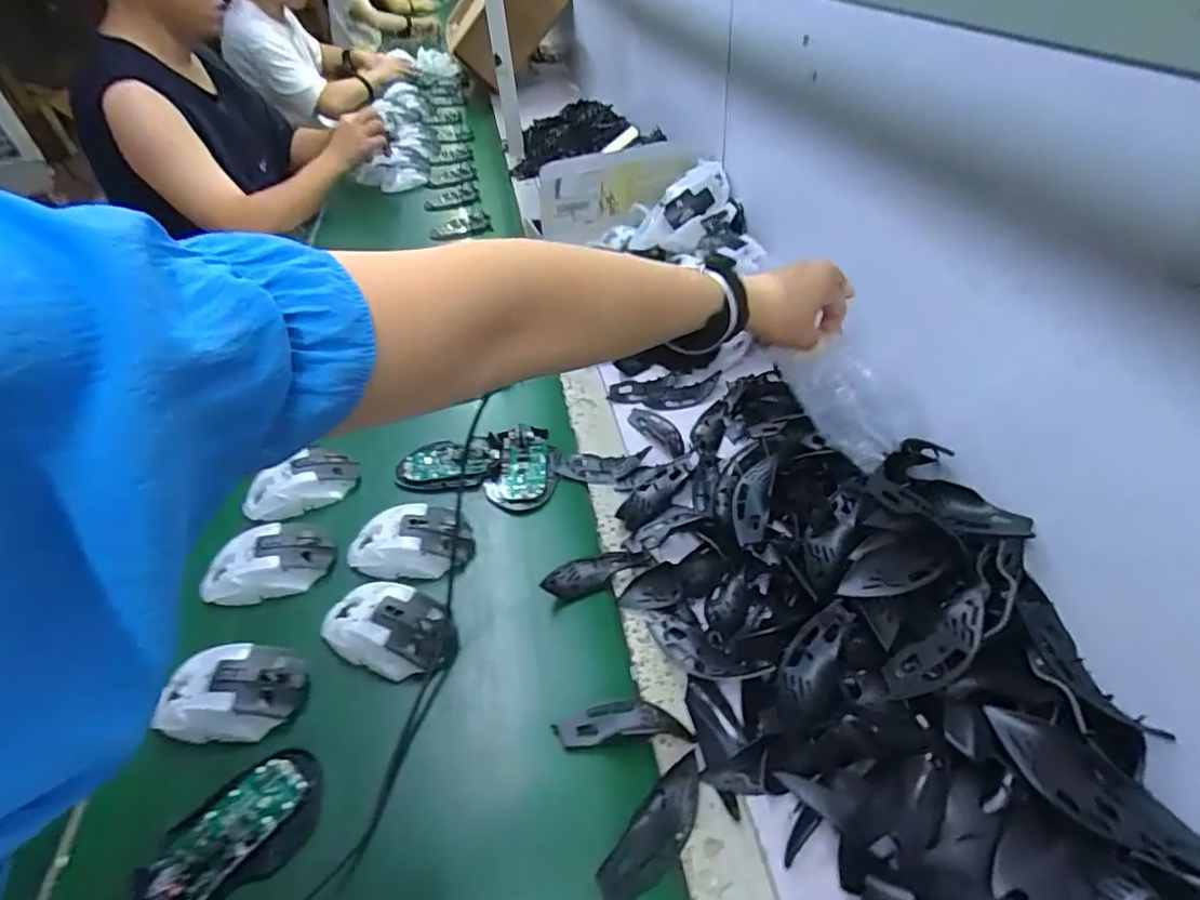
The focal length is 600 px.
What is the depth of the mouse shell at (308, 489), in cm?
62.8
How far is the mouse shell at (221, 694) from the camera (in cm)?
45.9
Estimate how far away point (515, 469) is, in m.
0.631
